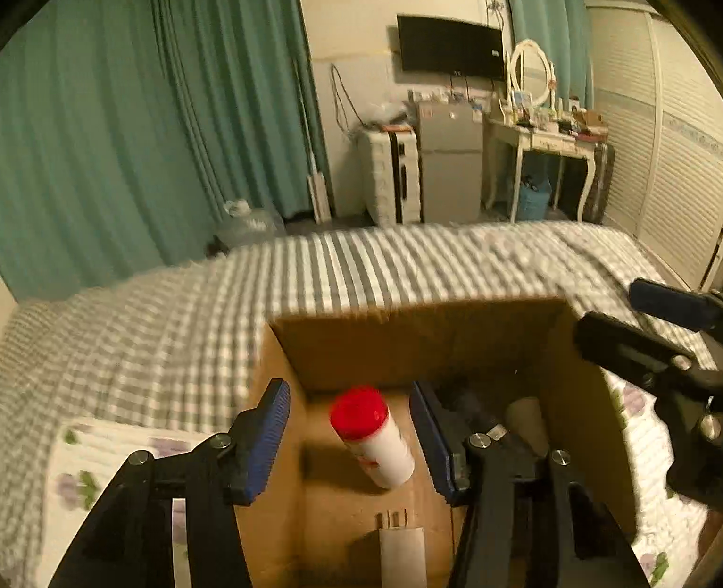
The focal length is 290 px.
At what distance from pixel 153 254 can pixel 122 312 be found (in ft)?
3.507

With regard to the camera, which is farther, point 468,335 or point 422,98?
point 422,98

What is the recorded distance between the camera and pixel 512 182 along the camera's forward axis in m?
1.584

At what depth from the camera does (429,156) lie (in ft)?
4.772

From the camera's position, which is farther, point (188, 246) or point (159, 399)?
point (188, 246)

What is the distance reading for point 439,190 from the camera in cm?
158.9

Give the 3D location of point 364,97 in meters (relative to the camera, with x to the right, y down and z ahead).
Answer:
(0.032, -1.243, 1.530)

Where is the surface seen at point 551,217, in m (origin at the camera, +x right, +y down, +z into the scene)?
(1.459, -0.603, 1.828)

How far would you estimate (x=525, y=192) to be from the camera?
1569 millimetres

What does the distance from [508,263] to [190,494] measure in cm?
38.8

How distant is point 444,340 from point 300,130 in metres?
1.915

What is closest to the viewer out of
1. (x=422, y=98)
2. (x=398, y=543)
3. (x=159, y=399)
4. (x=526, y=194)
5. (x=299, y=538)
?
(x=398, y=543)

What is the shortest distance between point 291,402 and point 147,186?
1.497m

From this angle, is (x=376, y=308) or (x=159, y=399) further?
(x=159, y=399)

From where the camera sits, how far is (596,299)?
28.7 cm

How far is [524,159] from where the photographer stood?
5.441 feet

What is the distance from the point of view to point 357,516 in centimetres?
16.7

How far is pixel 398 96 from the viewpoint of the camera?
153.2 cm

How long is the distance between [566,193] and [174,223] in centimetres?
274.3

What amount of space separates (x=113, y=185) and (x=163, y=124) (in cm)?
66.1

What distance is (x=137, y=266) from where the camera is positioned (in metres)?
1.014

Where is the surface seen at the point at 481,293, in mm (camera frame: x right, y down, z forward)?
(134, -2, 305)

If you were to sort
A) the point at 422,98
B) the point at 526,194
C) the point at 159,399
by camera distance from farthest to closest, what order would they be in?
the point at 526,194 > the point at 422,98 > the point at 159,399
